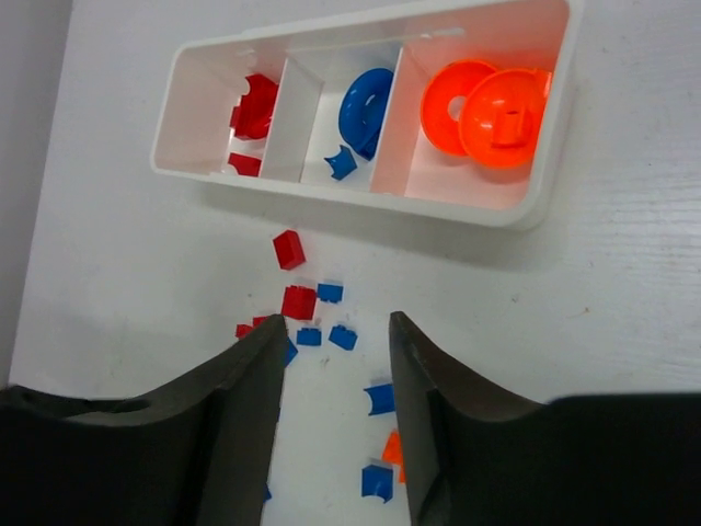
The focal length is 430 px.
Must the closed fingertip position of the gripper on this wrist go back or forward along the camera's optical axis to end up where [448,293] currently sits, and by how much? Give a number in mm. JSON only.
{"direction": "forward", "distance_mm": 91}

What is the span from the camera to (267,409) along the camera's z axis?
109mm

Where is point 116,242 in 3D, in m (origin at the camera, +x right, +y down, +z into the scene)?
(-0.253, -0.025, 0.460)

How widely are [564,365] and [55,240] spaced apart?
0.60 m

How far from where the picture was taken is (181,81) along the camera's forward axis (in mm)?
325

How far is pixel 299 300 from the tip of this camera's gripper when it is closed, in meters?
0.14

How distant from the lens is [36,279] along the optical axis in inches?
22.69

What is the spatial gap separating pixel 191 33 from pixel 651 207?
1.395 feet

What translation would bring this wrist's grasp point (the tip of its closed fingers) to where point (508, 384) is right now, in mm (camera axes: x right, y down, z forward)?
(84, 40, 67)

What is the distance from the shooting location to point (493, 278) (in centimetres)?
22.7

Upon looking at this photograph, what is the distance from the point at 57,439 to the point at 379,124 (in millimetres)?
238

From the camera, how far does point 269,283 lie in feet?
1.05

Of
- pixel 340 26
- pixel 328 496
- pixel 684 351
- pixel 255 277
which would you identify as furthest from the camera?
pixel 255 277

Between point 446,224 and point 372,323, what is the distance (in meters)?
0.07

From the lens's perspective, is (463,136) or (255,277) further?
(255,277)

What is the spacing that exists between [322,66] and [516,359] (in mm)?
212

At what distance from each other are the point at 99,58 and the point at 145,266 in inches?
12.24

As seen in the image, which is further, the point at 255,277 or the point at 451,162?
the point at 255,277

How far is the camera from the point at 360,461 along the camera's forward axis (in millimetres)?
260

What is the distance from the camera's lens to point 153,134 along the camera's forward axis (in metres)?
0.44

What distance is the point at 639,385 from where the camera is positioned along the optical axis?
0.19 m

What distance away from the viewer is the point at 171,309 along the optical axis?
15.28 inches

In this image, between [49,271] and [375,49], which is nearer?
[375,49]

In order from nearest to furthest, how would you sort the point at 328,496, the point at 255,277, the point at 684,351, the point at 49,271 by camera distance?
the point at 684,351 < the point at 328,496 < the point at 255,277 < the point at 49,271

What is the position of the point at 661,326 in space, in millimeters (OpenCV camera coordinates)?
(132, 26, 184)

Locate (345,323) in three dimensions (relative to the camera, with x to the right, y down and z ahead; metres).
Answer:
(-0.005, 0.037, 0.278)

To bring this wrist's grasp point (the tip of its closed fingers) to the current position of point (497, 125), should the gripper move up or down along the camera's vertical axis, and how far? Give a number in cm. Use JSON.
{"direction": "up", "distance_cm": 8.8}
